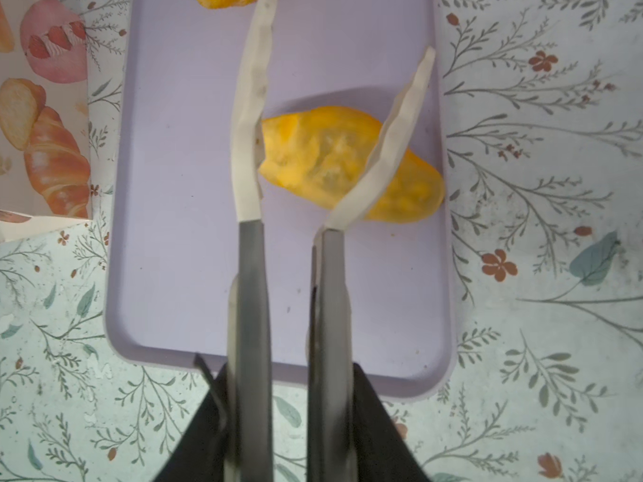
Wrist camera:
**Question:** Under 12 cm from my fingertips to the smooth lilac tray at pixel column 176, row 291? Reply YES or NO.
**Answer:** NO

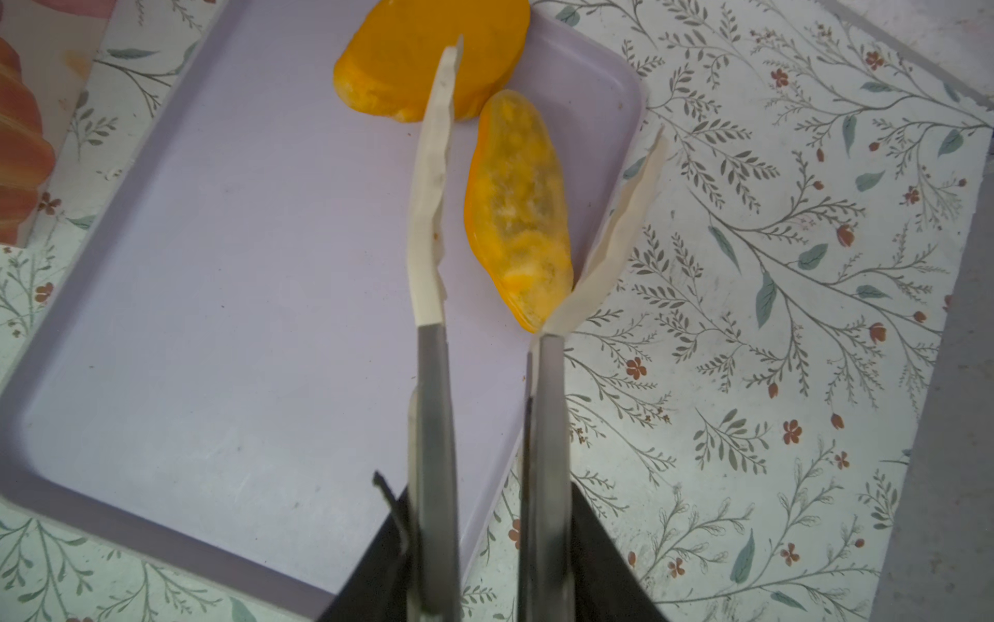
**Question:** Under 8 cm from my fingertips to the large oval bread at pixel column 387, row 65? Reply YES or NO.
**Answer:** NO

